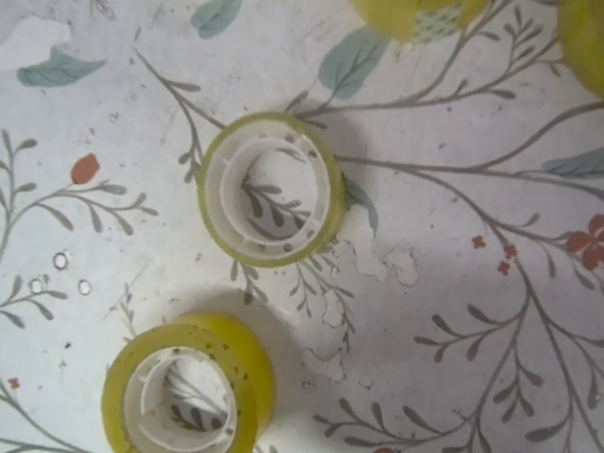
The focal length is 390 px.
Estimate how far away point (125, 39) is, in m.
0.128
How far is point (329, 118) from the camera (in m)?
0.123
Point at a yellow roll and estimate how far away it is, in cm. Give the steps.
Pixel: (206, 341)
Edge pixels: (103, 396), (274, 400)
Span in pixels = sqrt((274 - 103)^2 + (400 - 396)^2) = 171 px
Real span ≈ 5.1 cm
Depth = focal length * real span / span in pixels = 390 * 5.1 / 171 = 11.6 cm
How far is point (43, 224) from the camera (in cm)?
13.5
